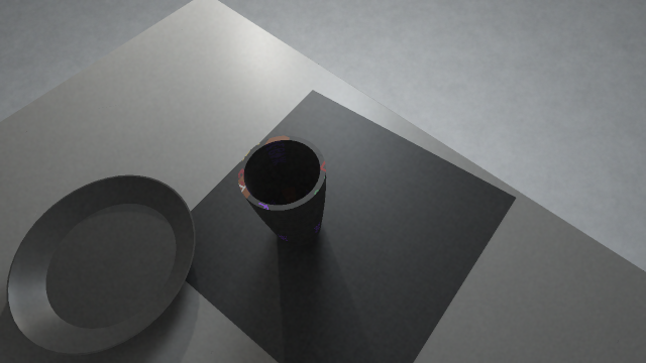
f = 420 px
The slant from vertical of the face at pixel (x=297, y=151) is 4 deg.
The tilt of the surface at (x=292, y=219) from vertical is 5 deg.
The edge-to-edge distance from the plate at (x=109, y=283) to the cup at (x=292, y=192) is 7.0 cm.
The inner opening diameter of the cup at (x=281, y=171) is 6.2 cm.
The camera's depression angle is 58 deg.
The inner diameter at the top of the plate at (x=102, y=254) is 17.6 cm.
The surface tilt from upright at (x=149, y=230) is 90 deg.
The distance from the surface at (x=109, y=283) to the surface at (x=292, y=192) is 19.5 cm.
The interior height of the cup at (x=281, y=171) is 9.4 cm.
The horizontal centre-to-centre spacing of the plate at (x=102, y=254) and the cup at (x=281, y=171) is 18.7 cm.
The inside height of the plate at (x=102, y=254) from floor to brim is 1.7 cm.
